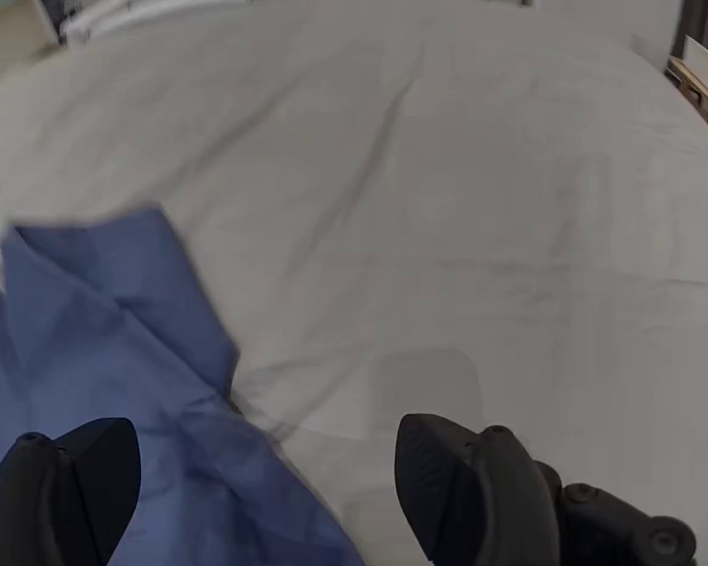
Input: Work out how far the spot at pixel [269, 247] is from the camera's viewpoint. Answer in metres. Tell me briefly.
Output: Roughly 0.198 m from the viewpoint.
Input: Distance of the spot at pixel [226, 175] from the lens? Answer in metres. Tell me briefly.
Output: Roughly 0.233 m.
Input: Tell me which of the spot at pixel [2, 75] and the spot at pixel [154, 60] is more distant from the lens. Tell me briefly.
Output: The spot at pixel [2, 75] is more distant.
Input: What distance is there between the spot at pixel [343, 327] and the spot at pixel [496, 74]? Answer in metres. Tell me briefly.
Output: Straight line: 0.348 m.
